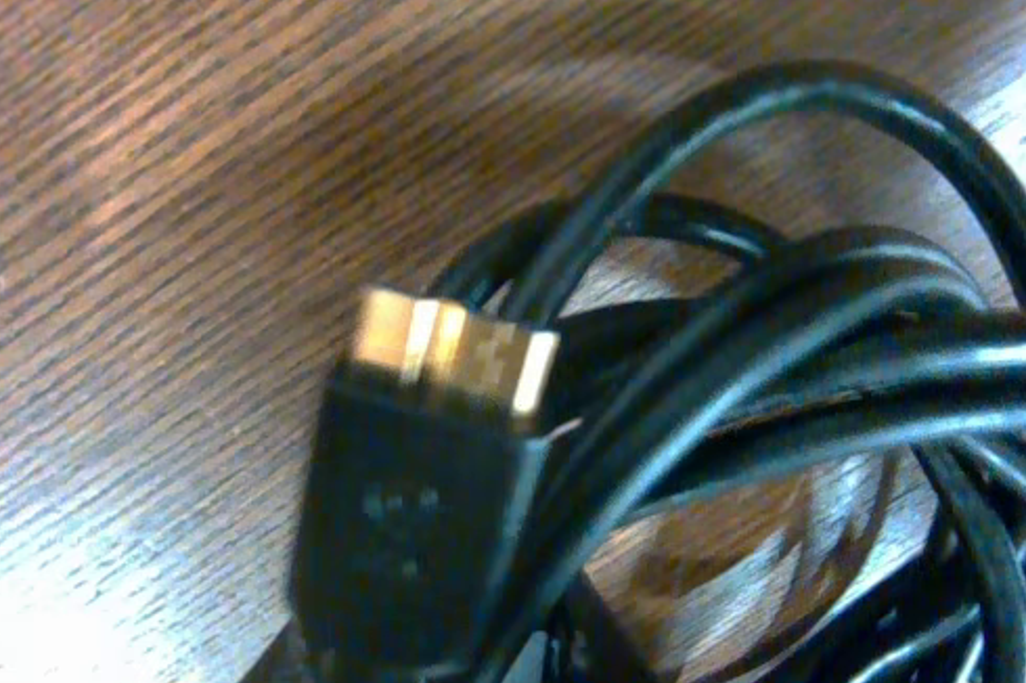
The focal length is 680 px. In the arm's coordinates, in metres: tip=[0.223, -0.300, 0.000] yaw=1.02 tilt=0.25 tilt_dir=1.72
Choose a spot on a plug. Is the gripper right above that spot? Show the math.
Plug: pixel (430, 451)
Spot straight below the gripper: (449, 547)
Offset right in the picture ~ -0.008 m
Offset up in the picture ~ 0.035 m
Picture right, in the arm's axes = (cos(yaw), sin(yaw)) = (cos(1.02), sin(1.02)) = (0.523, 0.852)
Picture up, in the arm's axes = (-sin(yaw), cos(yaw)) = (-0.852, 0.523)
Move = offset right * picture right + offset up * picture up = -0.008 * (0.523, 0.852) + 0.035 * (-0.852, 0.523) = (-0.034, 0.011) m
New position = tip + move = (0.223, -0.300) + (-0.034, 0.011) = (0.189, -0.289) m
Distance to move = sqrt((-0.034)**2 + 0.011**2) = 0.036 m
Lined up (within 0.02 m)? 0.036 >= 0.02, so no
